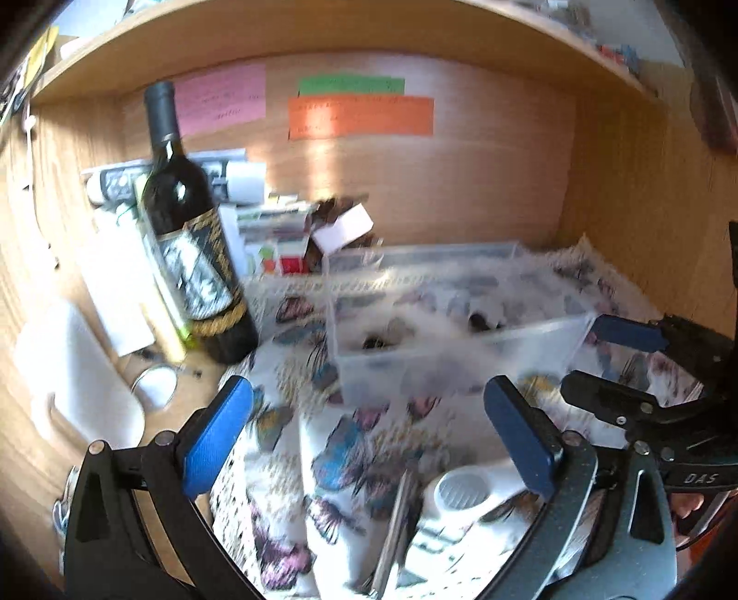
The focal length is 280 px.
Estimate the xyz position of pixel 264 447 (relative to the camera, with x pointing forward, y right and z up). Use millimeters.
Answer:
(196, -85, -121)

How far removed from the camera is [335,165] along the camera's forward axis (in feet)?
1.199

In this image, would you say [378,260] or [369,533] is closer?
[369,533]

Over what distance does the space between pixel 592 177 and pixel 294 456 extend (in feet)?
2.007

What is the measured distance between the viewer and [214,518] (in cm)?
14.3

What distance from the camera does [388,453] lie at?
19.6cm

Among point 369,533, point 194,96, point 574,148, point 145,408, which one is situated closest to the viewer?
point 369,533

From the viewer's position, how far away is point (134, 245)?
22.1 cm

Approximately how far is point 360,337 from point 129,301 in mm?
276

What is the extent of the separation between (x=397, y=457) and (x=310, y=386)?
0.340 ft

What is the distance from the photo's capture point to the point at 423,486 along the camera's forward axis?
0.171m

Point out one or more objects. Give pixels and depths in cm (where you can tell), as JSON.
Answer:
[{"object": "white case", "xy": [461, 494], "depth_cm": 14.1}, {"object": "clear bin", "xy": [461, 342]}, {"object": "butterfly cloth", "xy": [295, 416], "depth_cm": 22.3}, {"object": "thin metal stick", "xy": [397, 522], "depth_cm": 14.3}, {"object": "wine bottle", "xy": [194, 240], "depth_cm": 19.8}]

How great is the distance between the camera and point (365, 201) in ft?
1.329

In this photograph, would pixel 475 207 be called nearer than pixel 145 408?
No

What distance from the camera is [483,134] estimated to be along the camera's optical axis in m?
0.370

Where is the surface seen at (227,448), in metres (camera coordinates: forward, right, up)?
(0.078, -0.049, -0.051)

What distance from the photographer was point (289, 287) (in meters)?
0.328

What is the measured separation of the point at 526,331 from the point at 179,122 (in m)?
0.478
